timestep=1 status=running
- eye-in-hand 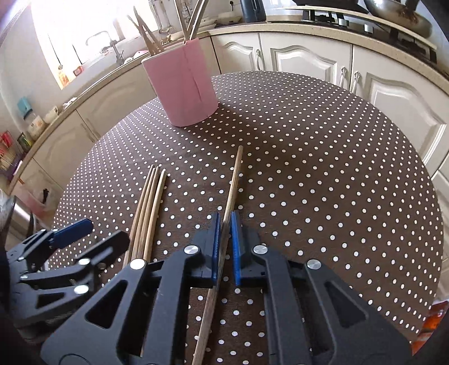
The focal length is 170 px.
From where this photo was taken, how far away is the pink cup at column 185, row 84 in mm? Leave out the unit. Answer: 193
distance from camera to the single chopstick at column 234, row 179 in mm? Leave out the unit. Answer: 154
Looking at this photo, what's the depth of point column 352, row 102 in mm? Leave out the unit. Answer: 195
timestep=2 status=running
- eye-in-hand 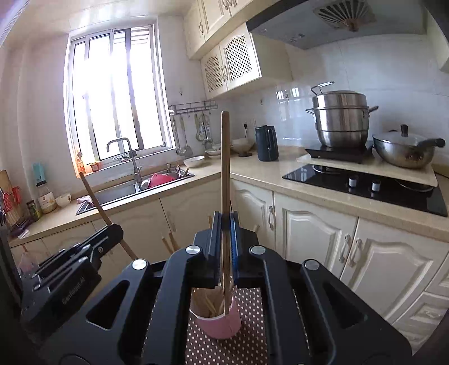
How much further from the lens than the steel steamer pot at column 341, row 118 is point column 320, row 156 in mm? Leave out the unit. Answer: 103
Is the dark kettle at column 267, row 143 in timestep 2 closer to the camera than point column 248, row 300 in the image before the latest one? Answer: No.
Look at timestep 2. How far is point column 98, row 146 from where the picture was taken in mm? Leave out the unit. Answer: 1210
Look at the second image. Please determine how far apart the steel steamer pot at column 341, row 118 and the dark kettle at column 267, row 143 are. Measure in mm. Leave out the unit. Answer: 563
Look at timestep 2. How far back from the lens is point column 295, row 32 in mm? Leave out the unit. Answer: 656
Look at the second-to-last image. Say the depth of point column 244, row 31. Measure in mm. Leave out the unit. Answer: 591
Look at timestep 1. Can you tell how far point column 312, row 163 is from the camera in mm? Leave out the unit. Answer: 149
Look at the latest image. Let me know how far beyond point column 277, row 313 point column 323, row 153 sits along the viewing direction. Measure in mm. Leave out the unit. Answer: 617
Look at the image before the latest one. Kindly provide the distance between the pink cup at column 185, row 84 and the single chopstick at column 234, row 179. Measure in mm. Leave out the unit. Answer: 136
